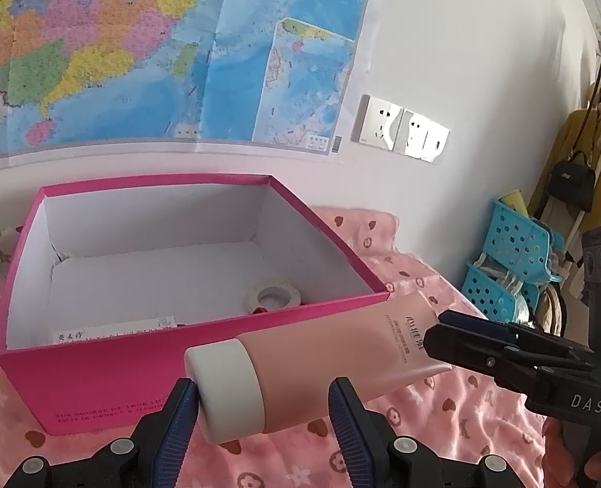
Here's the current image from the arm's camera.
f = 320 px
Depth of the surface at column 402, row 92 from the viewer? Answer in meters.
0.496 m.
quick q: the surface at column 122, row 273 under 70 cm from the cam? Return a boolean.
True
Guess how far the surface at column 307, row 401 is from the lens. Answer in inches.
4.7 in.
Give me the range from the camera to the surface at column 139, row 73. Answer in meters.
0.297 m.
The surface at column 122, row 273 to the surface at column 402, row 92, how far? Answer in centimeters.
51.9 cm.
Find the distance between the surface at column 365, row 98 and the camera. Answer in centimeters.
46.8 cm.
